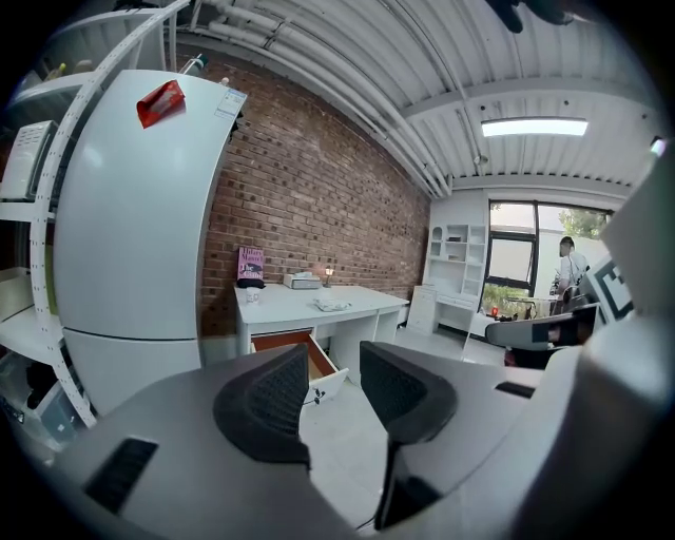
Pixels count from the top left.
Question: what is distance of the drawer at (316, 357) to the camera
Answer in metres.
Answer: 0.69

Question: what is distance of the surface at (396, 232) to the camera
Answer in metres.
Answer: 2.13

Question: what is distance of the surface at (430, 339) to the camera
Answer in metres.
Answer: 2.19

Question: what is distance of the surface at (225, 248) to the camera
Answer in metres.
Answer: 0.88

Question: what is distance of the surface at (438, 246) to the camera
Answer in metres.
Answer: 2.68

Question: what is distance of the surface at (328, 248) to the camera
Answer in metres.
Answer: 1.42

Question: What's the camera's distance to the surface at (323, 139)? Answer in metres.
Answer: 1.20

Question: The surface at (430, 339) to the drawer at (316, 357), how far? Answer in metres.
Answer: 2.29

